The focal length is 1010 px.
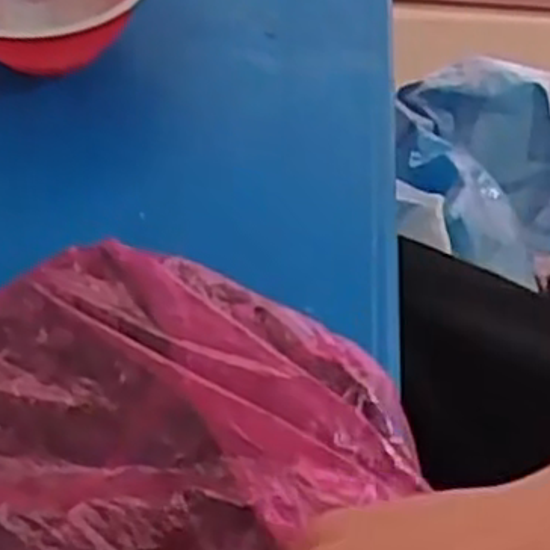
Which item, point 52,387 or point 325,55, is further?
point 325,55

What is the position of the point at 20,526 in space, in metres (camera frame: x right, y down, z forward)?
(-0.068, 0.067, 0.272)

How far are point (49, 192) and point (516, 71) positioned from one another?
509 millimetres

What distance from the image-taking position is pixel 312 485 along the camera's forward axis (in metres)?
0.302

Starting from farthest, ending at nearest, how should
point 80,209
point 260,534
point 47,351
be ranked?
point 80,209 → point 47,351 → point 260,534

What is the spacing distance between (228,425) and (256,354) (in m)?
0.026

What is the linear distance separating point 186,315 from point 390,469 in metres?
0.082

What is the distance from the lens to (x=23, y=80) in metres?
0.422

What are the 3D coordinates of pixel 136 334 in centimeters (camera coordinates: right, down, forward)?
(-4.5, 1.9, 32.6)

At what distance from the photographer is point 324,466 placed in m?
0.306

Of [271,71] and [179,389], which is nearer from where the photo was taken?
[179,389]

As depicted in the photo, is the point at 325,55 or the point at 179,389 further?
the point at 325,55

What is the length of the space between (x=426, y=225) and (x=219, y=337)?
39.5cm

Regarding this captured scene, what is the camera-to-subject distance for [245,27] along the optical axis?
45.7cm

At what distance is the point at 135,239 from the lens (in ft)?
1.398

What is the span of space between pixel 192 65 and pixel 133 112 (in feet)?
0.120

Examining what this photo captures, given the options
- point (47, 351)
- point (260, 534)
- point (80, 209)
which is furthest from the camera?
point (80, 209)

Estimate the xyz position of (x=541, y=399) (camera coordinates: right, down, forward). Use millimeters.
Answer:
(133, 62, 507)

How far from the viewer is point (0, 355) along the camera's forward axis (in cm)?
32.3

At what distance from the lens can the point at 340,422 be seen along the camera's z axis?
1.046ft

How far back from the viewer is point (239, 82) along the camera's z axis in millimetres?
444

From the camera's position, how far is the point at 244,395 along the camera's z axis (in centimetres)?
31.7

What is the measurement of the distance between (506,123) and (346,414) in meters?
0.566
